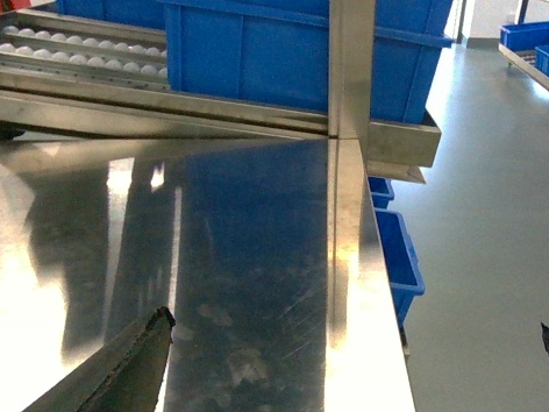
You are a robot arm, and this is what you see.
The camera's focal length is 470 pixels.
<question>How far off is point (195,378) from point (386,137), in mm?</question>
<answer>575 mm</answer>
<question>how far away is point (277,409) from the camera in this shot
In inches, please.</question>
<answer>12.6 in</answer>
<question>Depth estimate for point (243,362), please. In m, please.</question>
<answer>0.358 m</answer>
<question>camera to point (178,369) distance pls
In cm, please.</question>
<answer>35.6 cm</answer>
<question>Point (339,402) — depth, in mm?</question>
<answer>321 mm</answer>
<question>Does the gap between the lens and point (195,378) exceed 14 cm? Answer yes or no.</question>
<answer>yes</answer>
